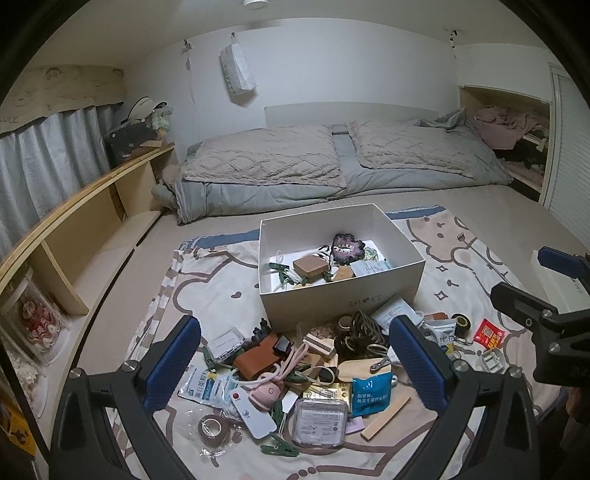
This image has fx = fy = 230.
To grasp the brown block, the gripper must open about 8 centimetres.
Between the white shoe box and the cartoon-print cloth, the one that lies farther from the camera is the cartoon-print cloth.
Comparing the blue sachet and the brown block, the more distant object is the brown block.
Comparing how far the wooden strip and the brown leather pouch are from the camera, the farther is the brown leather pouch.
